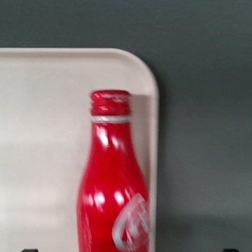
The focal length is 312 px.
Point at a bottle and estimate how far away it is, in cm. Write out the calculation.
Pixel: (115, 204)
Edges: (77, 217), (149, 214)
Span in the image = √((149 − 77)² + (217 − 214)²) = 72 px
True span ≈ 5.1 cm
Depth = focal length × true span ÷ span in the image = 312 × 5.1 ÷ 72 = 22.1 cm
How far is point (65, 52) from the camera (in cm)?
24.8
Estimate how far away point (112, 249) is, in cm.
21.4
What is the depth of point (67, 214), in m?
0.27
